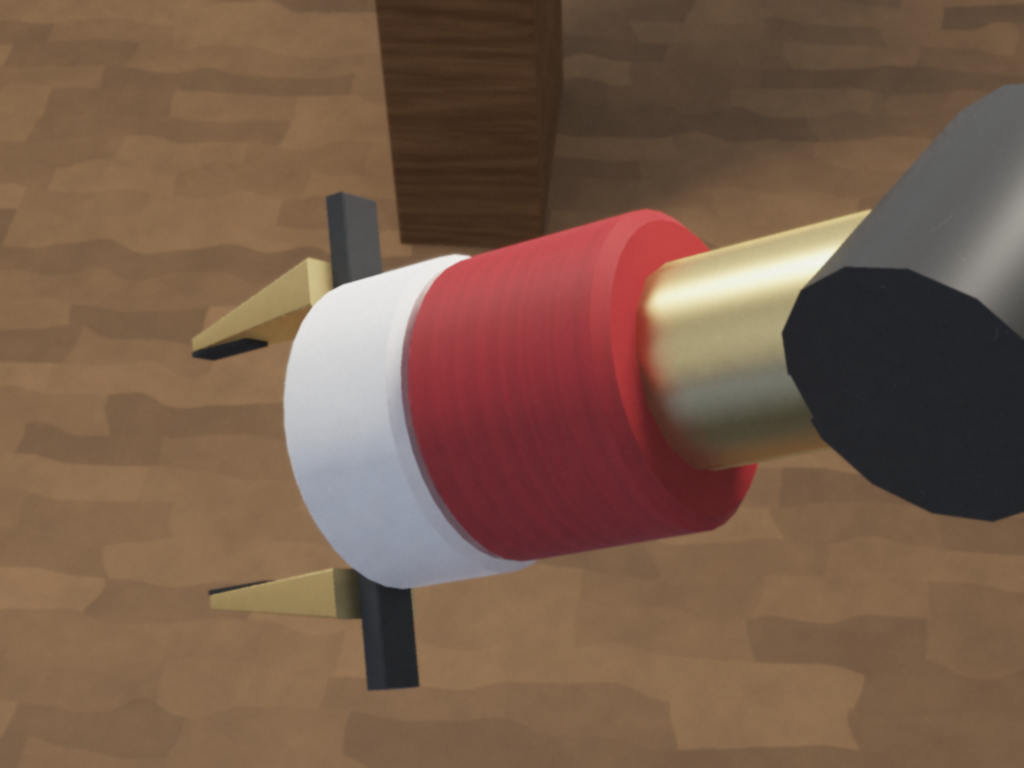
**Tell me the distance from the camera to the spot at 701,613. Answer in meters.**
1.79 m

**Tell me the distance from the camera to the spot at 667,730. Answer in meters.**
1.71 m

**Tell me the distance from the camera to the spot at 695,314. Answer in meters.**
0.38 m

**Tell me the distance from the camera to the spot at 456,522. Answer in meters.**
0.42 m

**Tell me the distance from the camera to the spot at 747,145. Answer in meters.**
2.28 m

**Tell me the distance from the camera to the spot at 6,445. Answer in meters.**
1.98 m

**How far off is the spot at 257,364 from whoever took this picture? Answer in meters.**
2.05 m

